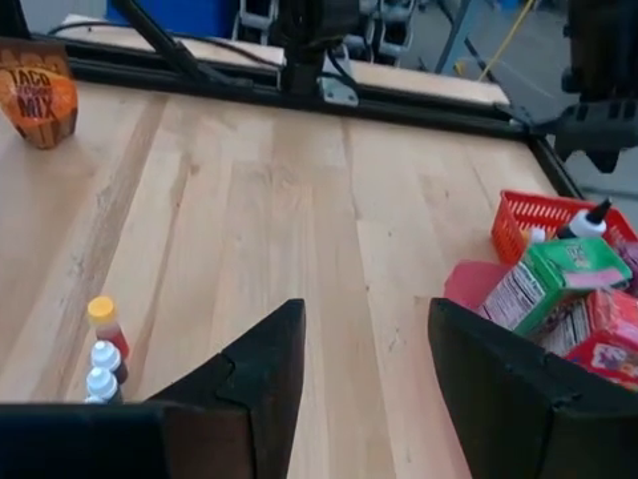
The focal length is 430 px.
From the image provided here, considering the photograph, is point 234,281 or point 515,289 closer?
point 515,289

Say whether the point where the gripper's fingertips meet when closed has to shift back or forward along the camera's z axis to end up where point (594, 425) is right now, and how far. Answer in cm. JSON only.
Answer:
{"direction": "back", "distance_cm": 5.9}

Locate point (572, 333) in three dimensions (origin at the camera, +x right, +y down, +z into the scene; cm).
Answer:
(18.1, 6.7, 30.5)

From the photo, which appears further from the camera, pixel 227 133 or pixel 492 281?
pixel 227 133

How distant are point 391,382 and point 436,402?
0.129ft

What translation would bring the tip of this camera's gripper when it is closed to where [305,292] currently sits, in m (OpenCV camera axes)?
(-0.025, 0.029, 0.290)

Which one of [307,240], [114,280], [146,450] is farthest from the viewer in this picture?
[307,240]

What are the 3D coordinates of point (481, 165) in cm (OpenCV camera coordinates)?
(22.8, -10.3, 60.1)

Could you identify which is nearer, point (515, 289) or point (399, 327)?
point (515, 289)

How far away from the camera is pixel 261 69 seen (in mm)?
630

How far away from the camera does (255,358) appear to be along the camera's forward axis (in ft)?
0.236

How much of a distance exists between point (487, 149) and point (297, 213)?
13.14 inches

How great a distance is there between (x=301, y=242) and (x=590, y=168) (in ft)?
7.862

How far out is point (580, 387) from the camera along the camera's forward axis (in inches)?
2.42

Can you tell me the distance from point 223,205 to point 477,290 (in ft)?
0.870

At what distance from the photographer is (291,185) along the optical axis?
19.57 inches

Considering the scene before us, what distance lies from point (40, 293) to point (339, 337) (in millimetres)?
247

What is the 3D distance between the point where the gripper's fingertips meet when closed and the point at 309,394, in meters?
0.247

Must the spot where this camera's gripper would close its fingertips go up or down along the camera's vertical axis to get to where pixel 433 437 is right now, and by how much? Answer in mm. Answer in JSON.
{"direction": "down", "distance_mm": 133}

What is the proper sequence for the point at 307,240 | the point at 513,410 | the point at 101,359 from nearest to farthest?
the point at 513,410 < the point at 101,359 < the point at 307,240

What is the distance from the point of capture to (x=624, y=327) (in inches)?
10.81

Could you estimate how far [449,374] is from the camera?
91 millimetres

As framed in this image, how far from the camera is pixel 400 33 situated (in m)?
2.074

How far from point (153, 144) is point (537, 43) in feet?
12.675

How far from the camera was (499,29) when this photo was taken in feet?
11.484

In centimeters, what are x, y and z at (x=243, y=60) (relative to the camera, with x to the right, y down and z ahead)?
(-11.5, -27.5, 66.5)

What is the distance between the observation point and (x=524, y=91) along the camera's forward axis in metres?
2.788
